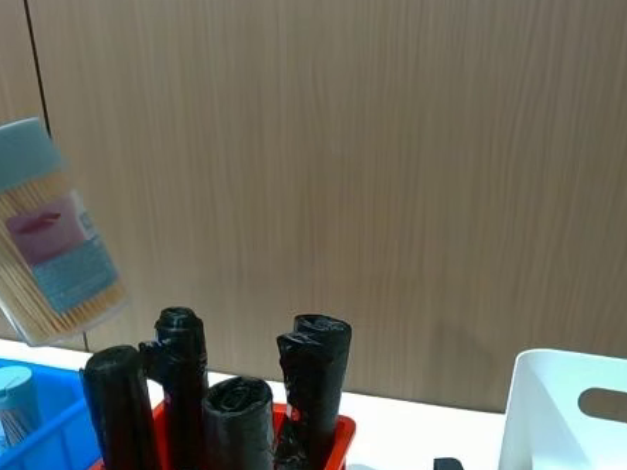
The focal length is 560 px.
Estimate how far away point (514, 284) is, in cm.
55.1
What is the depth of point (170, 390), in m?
0.462
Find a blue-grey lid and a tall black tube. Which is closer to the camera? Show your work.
Blue-grey lid: pixel (16, 153), depth ≈ 19.8 cm
Tall black tube: pixel (113, 377), depth ≈ 36.2 cm
Depths: 19.8 < 36.2
Closer to the camera: blue-grey lid
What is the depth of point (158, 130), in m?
0.617
